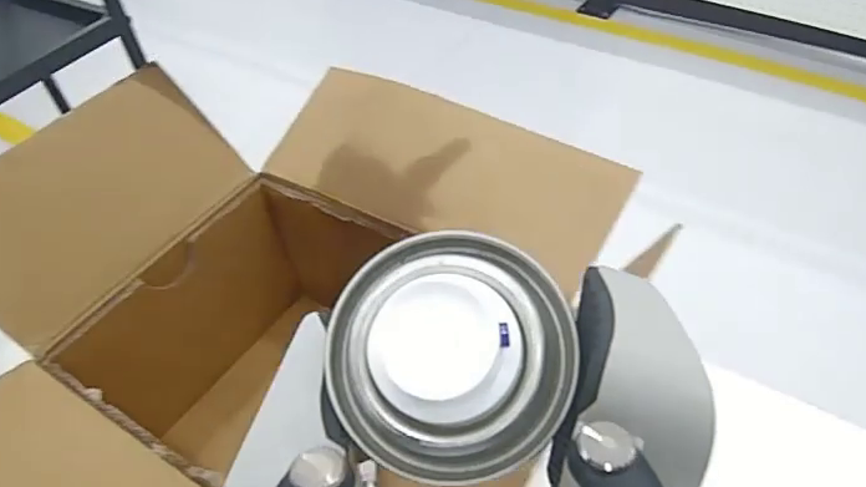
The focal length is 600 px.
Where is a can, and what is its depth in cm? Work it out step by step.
Pixel: (452, 339)
Opposite edges: (451, 232), (451, 485)
Apparent size = 485 − 232 = 253 px
Real size ≈ 4.1 cm
Distance = focal length × real size ÷ apparent size = 600 × 4.1 ÷ 253 = 9.7 cm
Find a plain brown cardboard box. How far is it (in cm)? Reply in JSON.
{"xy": [153, 270], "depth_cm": 47.0}
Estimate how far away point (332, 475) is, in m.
0.09
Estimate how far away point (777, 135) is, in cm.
182.6
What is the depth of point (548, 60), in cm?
210.4
